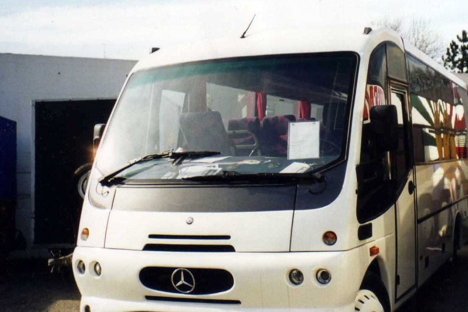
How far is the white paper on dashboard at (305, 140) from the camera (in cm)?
505.1
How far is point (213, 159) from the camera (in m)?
5.16
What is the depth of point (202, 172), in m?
5.05
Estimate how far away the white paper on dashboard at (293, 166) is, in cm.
487.1
